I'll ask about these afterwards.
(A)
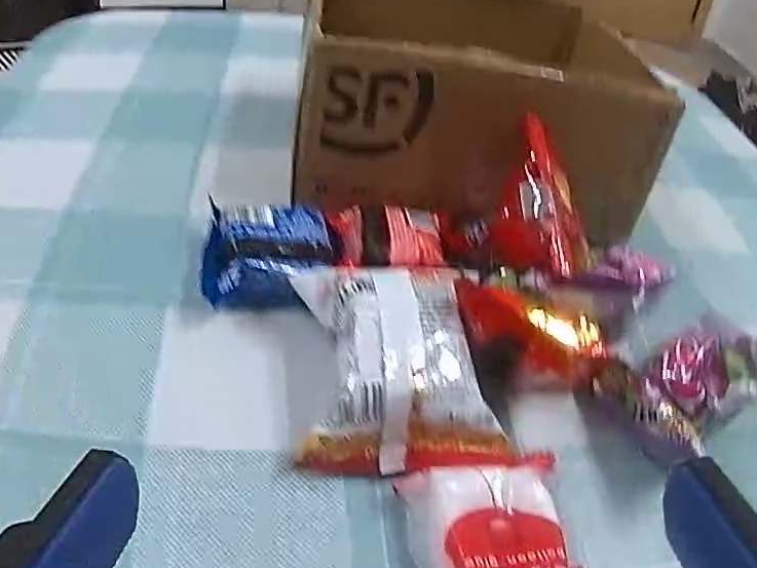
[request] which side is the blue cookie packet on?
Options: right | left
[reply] left
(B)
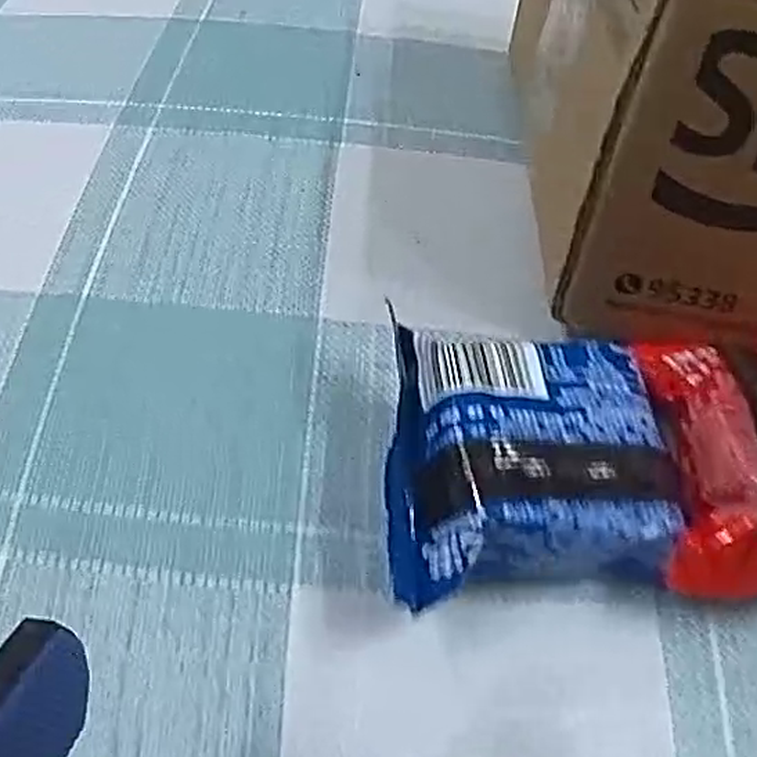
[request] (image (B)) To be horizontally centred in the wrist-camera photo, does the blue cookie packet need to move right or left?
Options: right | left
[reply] left
